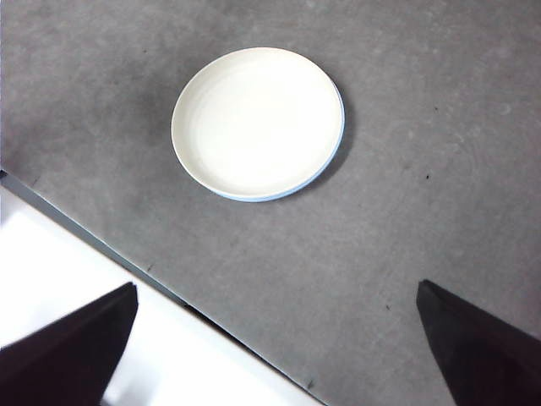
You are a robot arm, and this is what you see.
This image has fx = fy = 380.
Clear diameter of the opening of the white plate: 196 mm
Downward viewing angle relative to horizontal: 67°
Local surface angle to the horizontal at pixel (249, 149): 1°
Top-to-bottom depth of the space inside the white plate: 19 mm
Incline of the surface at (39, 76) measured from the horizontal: 0°
